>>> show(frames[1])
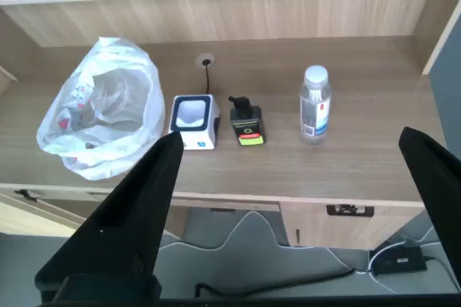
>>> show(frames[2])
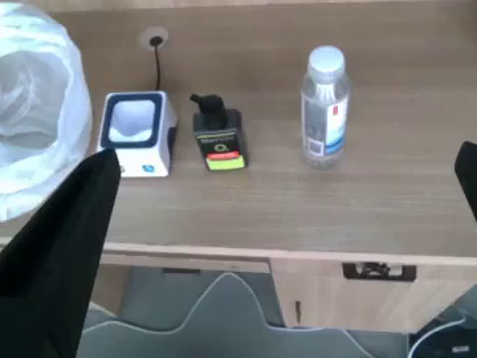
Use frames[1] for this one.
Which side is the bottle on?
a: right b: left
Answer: a
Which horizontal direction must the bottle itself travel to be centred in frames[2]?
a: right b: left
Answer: b
